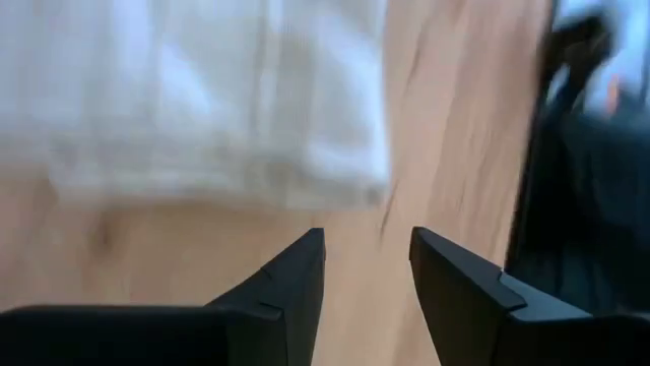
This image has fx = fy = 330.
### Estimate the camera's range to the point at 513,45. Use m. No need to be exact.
~0.29 meters

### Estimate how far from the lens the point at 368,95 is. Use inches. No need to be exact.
~9 inches

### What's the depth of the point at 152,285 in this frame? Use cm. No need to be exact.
~17 centimeters

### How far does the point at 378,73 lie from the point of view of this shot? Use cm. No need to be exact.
~23 centimeters

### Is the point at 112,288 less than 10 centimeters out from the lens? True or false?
false

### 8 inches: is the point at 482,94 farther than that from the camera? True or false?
true

